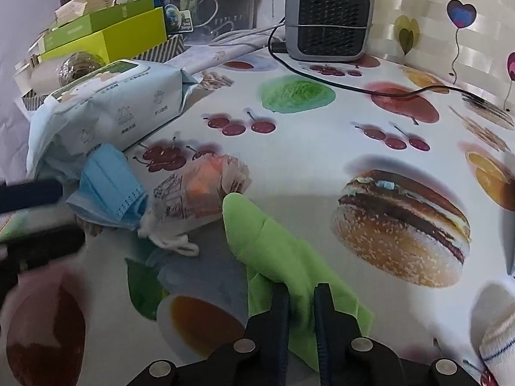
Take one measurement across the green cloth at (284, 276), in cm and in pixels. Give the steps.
True size: about 4.2 cm
Endpoints: (249, 311), (313, 249)
Size in the image = sqrt((313 - 249)^2 + (311 - 249)^2) = 89 px
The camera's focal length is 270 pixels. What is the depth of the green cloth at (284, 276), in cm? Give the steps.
Distance = focal length * true size / size in the image = 270 * 4.2 / 89 = 12.7 cm
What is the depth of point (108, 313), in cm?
11.7
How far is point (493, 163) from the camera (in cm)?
21.5
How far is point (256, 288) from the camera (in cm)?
12.1
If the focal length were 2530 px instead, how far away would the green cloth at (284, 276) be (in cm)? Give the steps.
Distance = focal length * true size / size in the image = 2530 * 4.2 / 89 = 119.4 cm
